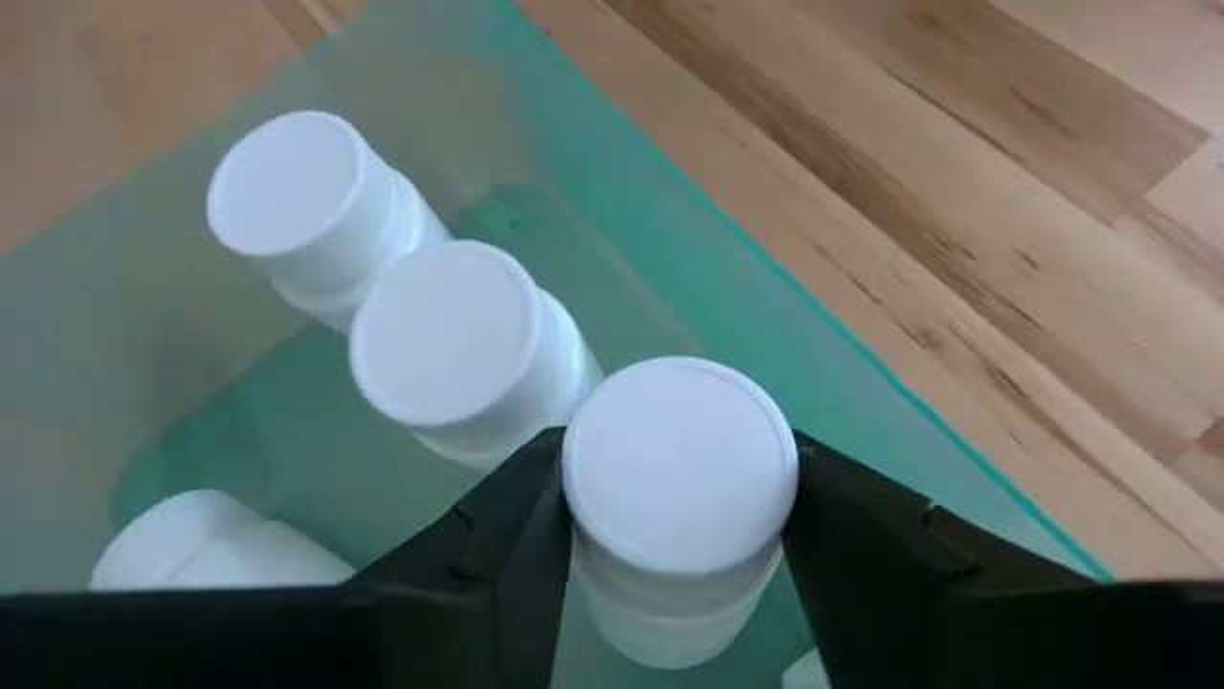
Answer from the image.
Prompt: I'd like to know the width of the cap at (x=677, y=446). Answer in inches. Answer in a sentence.
Response: That'd be about 1.3 inches.

